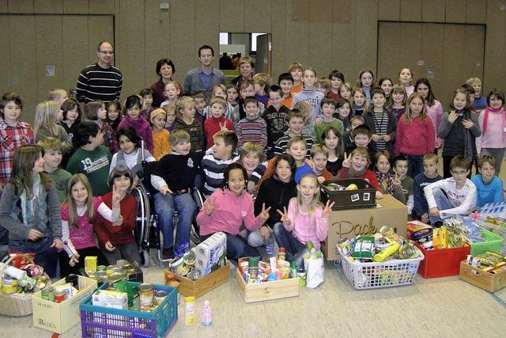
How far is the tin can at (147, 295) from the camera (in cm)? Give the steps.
Opposite edges: (146, 283), (146, 308)
True size: about 15.4 cm
Size in the image = 308 - 283 = 25 px
Focal length: about 530 px
Depth = focal length * true size / size in the image = 530 * 15.4 / 25 = 326.5 cm
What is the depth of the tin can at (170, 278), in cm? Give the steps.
Opposite edges: (168, 269), (168, 285)
True size: about 11.4 cm
Size in the image = 285 - 269 = 16 px
Depth = focal length * true size / size in the image = 530 * 11.4 / 16 = 377.6 cm
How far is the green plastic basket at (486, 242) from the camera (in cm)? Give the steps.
Opposite edges: (469, 243), (502, 243)
True size: about 26.8 cm
Size in the image = 502 - 469 = 33 px
Depth = focal length * true size / size in the image = 530 * 26.8 / 33 = 430.4 cm
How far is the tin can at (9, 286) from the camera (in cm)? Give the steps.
Opposite edges: (1, 288), (19, 288)
True size: about 12.1 cm
Size in the image = 19 - 1 = 18 px
Depth = focal length * true size / size in the image = 530 * 12.1 / 18 = 356.3 cm
